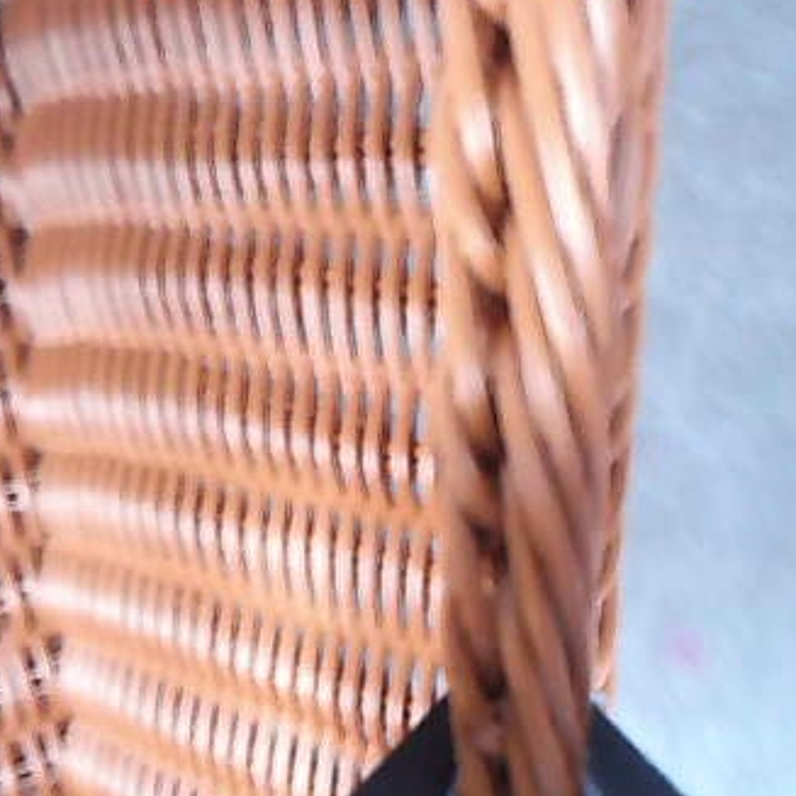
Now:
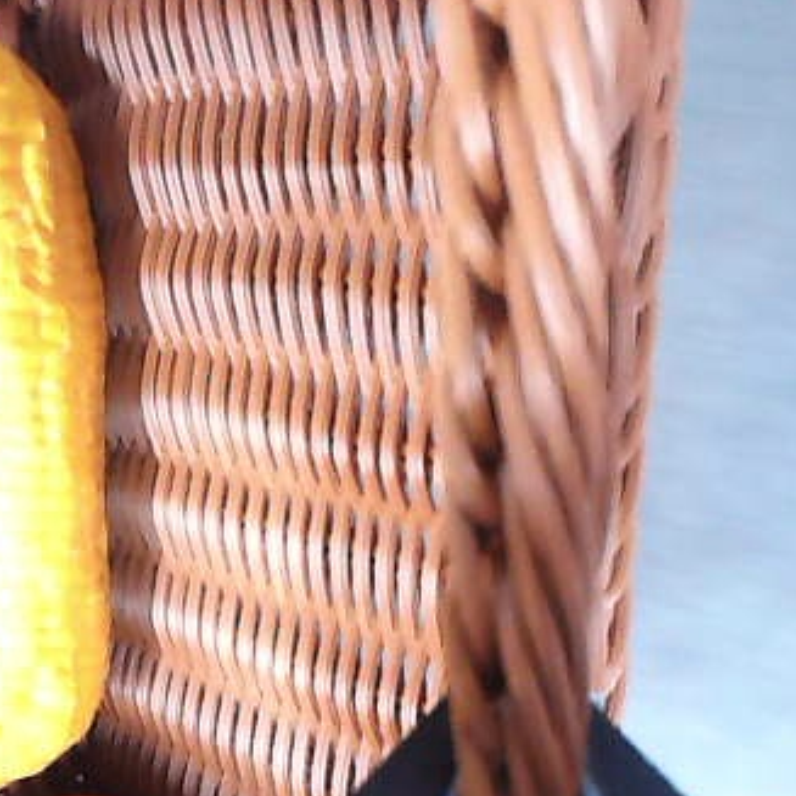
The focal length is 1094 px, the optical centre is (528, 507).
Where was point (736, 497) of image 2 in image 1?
hidden
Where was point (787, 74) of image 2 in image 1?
hidden
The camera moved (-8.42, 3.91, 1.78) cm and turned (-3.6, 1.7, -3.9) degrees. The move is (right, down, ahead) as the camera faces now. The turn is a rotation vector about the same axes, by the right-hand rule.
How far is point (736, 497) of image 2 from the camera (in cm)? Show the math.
Same point in image 1: hidden, so can't triangulate
Depth ≈ 30.1 cm
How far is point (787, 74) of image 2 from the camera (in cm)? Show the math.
Same point in image 1: hidden, so can't triangulate
Depth ≈ 28.1 cm
